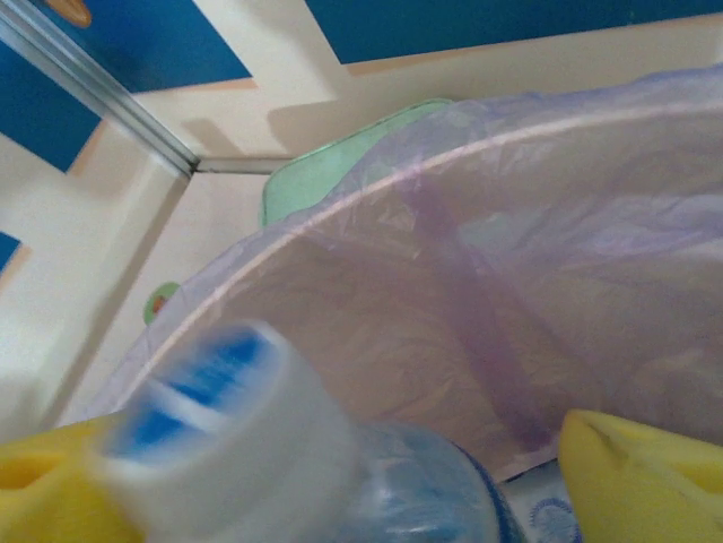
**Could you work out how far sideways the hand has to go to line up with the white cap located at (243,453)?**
0.019 metres left

